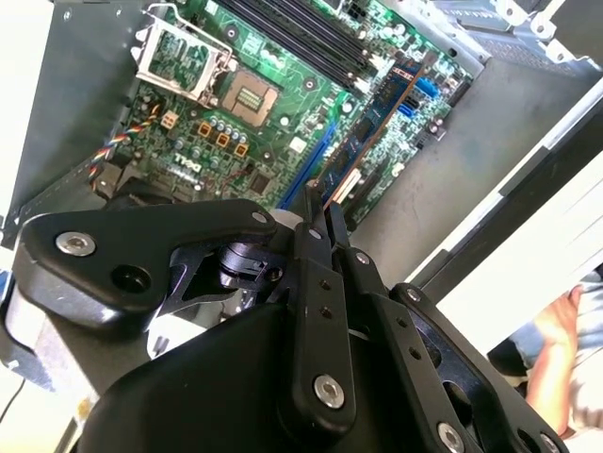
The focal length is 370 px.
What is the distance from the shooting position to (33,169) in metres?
0.224

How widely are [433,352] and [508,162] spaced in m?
0.189

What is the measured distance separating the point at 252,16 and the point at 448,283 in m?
0.244

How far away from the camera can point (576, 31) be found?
24.3cm

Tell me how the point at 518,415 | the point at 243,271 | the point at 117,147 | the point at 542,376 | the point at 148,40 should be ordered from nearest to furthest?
1. the point at 518,415
2. the point at 243,271
3. the point at 148,40
4. the point at 117,147
5. the point at 542,376

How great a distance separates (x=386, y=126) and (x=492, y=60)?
3.96 inches

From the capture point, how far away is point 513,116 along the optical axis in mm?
259

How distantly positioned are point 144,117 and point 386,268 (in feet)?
0.825

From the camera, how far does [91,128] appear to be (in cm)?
28.6

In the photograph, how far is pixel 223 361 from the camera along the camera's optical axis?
6.7cm

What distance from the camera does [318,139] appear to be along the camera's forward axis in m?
0.344

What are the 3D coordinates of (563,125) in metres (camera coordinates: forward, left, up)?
(0.191, -0.136, 0.052)

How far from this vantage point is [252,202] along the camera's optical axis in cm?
11.9

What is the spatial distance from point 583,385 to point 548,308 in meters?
0.219

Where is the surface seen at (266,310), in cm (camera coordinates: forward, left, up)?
(8.5, 0.8, -1.9)

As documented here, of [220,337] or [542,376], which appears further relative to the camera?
[542,376]

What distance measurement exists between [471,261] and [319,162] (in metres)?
0.175

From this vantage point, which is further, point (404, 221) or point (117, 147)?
point (117, 147)

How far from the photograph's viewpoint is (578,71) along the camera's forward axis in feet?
0.661

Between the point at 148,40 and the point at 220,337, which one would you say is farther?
the point at 148,40

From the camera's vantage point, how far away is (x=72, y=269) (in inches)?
2.54

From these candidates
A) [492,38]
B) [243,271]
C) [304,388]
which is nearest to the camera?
[304,388]

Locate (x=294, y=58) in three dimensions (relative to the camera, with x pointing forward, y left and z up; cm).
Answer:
(30.8, 0.5, 13.9)
